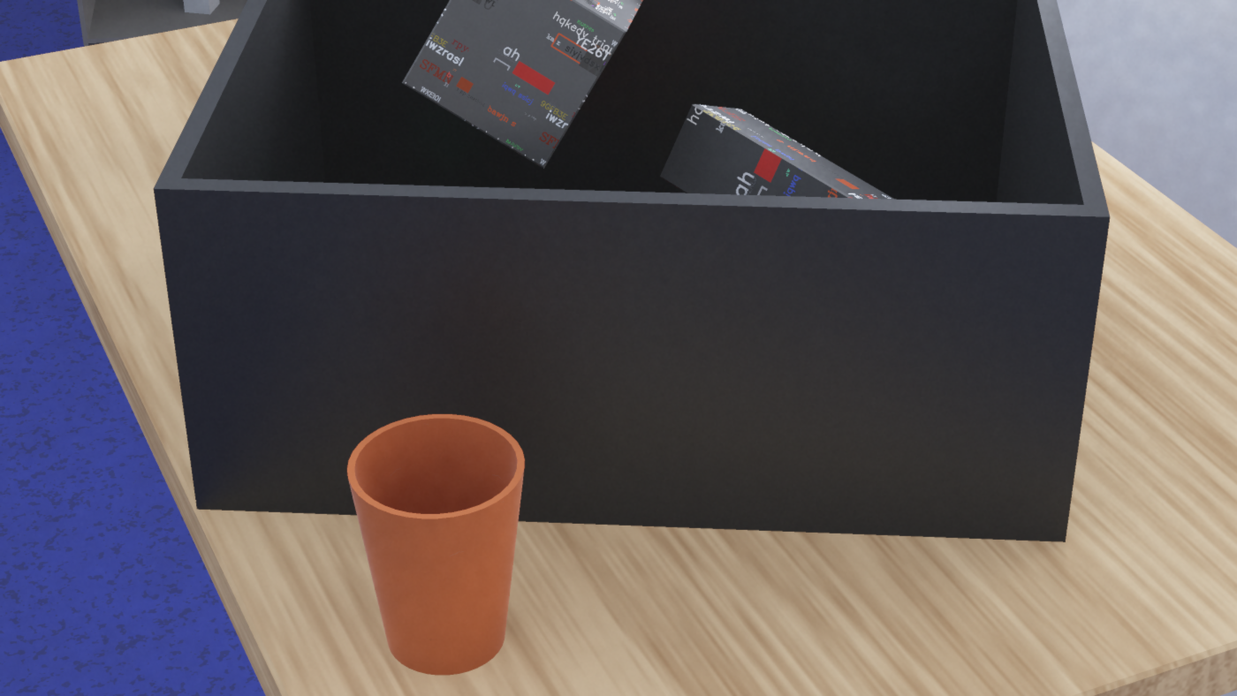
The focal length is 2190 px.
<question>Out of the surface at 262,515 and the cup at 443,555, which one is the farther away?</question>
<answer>surface at 262,515</answer>
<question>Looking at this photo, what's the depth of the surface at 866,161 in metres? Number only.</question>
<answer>1.223</answer>
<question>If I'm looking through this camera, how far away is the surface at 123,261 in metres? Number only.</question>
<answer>1.206</answer>
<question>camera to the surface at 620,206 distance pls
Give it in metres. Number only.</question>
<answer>0.916</answer>
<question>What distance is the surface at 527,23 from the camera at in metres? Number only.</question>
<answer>0.991</answer>
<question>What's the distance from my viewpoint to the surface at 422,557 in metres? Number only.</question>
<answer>0.877</answer>
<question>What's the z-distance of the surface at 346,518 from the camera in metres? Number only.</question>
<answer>1.012</answer>
